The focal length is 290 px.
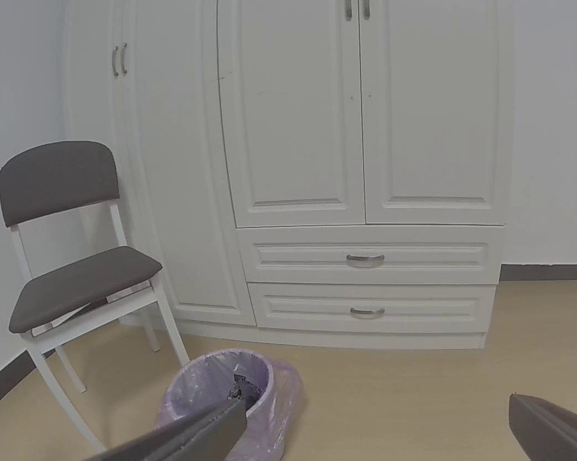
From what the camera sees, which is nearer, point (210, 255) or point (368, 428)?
point (368, 428)

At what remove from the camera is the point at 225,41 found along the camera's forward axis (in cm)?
76.3

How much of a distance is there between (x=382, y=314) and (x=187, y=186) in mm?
743

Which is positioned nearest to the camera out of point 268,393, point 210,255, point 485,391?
point 268,393

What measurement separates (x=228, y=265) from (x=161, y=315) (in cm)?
29.1

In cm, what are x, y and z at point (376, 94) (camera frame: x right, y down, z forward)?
(20.5, -35.1, 67.2)

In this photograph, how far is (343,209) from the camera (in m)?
0.785

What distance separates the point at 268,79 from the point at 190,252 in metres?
0.609

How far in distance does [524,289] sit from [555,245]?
29.1 centimetres

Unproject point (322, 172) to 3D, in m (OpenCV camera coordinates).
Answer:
(0.089, -0.158, 0.777)

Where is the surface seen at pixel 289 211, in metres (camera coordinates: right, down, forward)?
(0.003, -0.054, 0.841)

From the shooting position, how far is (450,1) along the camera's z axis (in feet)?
1.754

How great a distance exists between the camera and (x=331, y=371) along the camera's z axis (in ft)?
2.742

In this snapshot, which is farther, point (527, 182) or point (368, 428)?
point (527, 182)

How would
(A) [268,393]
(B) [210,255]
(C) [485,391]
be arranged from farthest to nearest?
(B) [210,255]
(C) [485,391]
(A) [268,393]

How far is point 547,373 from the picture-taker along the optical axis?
0.566 m

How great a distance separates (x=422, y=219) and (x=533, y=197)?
810 millimetres

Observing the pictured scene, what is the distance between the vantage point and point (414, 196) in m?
0.707

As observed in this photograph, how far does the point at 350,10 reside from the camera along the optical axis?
2.069 feet

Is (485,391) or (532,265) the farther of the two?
(532,265)

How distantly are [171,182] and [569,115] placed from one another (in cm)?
163.9

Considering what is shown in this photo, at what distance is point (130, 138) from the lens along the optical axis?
3.174 feet

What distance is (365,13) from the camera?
62.0cm
